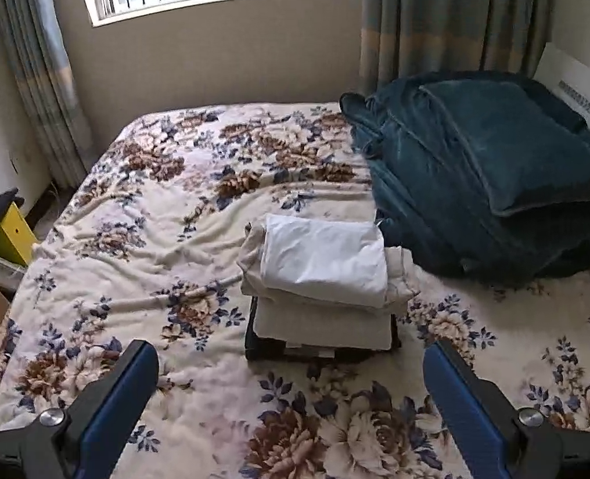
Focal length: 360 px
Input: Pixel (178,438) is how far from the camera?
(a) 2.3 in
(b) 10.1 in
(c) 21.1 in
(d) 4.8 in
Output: c
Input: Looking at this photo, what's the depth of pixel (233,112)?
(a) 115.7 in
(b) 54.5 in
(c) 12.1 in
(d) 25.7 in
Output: b
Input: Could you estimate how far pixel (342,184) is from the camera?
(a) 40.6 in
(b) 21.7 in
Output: a
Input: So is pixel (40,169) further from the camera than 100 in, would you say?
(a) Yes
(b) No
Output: b
